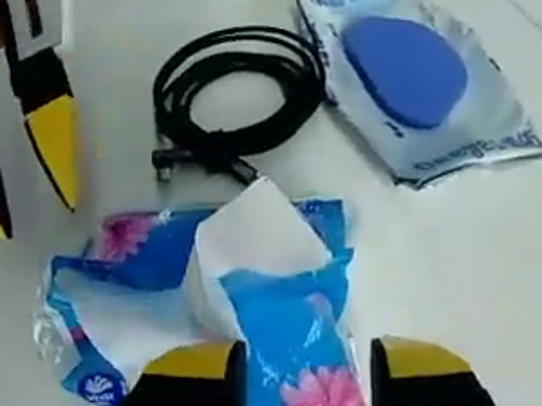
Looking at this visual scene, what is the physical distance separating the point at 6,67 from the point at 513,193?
477 mm

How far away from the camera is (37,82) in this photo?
0.456 ft

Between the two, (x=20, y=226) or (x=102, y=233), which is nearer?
(x=102, y=233)

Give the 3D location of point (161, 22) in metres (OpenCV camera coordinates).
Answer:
(-0.106, -0.167, 0.322)

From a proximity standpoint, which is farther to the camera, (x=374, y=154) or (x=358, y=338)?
(x=374, y=154)

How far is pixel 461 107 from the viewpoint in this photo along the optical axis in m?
0.223

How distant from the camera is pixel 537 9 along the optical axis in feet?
0.980

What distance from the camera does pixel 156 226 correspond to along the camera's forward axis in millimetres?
185

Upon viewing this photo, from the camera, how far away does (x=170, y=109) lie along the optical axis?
0.818ft

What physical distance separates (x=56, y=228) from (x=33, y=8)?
0.139 meters

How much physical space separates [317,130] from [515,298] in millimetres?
154

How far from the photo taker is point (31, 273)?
20.4 cm

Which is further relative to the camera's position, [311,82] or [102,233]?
[311,82]

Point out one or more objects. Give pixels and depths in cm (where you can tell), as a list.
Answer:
- tissue pack (205, 309)
- coiled black cable (232, 92)
- long white strip (530, 6): 30.2 cm

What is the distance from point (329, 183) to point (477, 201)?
88mm

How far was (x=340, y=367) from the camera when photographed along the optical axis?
137mm

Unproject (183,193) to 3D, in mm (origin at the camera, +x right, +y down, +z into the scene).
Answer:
(-51, -5, 221)

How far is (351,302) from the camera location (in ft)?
0.591
